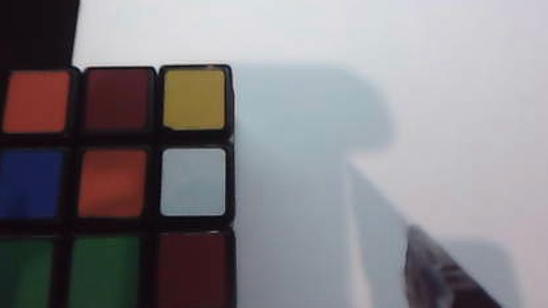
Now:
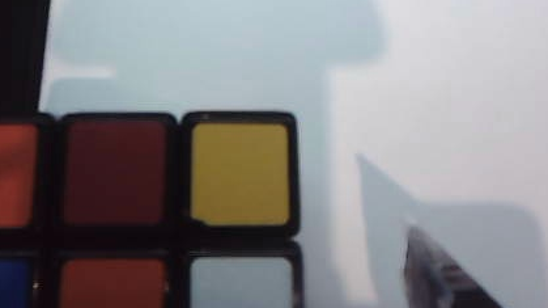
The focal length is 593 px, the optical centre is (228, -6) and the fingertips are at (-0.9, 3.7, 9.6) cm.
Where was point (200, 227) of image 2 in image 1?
[169, 131]
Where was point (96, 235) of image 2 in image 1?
[104, 136]
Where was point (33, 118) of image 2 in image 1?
[67, 69]
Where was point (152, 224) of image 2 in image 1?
[139, 128]
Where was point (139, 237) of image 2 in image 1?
[131, 137]
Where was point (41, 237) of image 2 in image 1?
[71, 139]
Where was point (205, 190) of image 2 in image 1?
[172, 108]
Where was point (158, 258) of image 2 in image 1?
[143, 150]
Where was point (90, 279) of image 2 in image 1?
[100, 162]
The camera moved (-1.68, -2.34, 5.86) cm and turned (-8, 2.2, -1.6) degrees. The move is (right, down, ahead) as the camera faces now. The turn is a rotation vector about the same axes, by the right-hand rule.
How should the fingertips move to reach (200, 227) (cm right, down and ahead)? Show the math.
In image 1: (169, 131)
Lens distortion: small
Corrected for the turn = (169, 131) rotated by (8, -2.2, 1.6) degrees = (145, 44)
Disparity in y = 44 - 227 = -183 px
Pixels from centre = 44 - (-6) = 50 px
Depth = (focal length * move down - pixels from centre * move ahead) / disparity = (593 * (-2.34) - 50 * 5.86) / (-183) = (-1387.62 - 293) / (-183) = -1680.62 / (-183) = 9.2 cm
Right of the camera = (x - centre x) * depth / focal length = (200 - 228) * 9.2 / 593 = -0.4 cm
Down from the camera = (y - centre y) * depth / focal length = (227 - (-6)) * 9.2 / 593 = 3.6 cm
Offset = (right, down, depth) - fingertips = (-0.4, 3.6, 9.2) - (-0.9, 3.7, 9.6) = (0.5, -0.1, -0.4) cm
If I closed now, would that point be between the fingertips? yes
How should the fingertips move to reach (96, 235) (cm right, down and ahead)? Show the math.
In image 1: (104, 136)
Lens distortion: small
Corrected for the turn = (104, 136) rotated by (8, -2.2, 1.6) degrees = (80, 48)
Disparity in y = 48 - 235 = -187 px
Pixels from centre = 48 - (-6) = 54 px
Depth = (focal length * move down - pixels from centre * move ahead) / disparity = (593 * (-2.34) - 54 * 5.86) / (-187) = (-1387.62 - 316.44) / (-187) = -1704.06 / (-187) = 9.1 cm
Right of the camera = (x - centre x) * depth / focal length = (96 - 228) * 9.1 / 593 = -2.0 cm
Down from the camera = (y - centre y) * depth / focal length = (235 - (-6)) * 9.1 / 593 = 3.7 cm
Offset = (right, down, depth) - fingertips = (-2.0, 3.7, 9.1) - (-0.9, 3.7, 9.6) = (-1.1, 0.0, -0.5) cm
If I closed now, would that point be between the fingertips? yes
